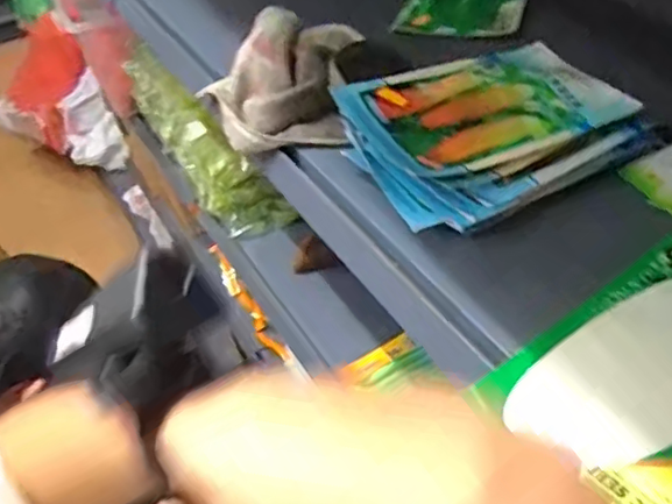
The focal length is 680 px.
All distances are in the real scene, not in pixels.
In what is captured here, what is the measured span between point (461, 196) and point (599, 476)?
182mm

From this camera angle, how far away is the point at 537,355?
1.090 feet

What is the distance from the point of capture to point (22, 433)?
1.137 feet

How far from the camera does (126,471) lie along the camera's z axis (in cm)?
36.6

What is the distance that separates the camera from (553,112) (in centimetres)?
43.9

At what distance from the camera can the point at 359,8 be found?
1.226 metres

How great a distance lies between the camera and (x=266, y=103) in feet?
1.765

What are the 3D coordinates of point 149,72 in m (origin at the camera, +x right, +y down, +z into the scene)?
(-0.298, -0.292, 1.180)

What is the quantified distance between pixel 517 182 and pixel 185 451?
26.2cm

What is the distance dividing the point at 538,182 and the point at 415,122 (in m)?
0.089

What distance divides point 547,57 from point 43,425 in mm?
405

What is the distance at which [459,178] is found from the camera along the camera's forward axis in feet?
1.311

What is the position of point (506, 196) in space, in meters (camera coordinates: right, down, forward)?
(0.104, -0.034, 0.401)

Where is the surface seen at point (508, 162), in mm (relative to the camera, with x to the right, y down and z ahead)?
(107, -55, 411)

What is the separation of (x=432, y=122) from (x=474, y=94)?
0.141ft

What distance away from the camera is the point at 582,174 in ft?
1.394

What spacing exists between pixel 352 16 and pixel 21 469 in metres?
1.044

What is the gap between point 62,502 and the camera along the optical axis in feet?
1.180
